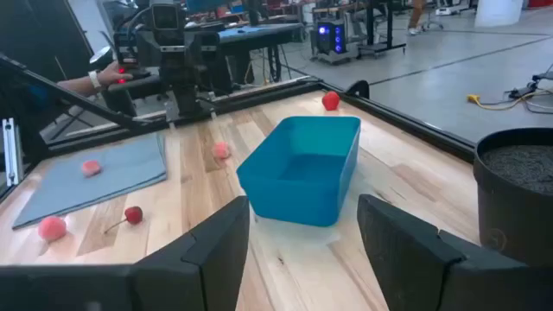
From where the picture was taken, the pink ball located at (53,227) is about 379mm away.
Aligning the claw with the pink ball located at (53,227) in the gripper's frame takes 318mm left and 168mm down.
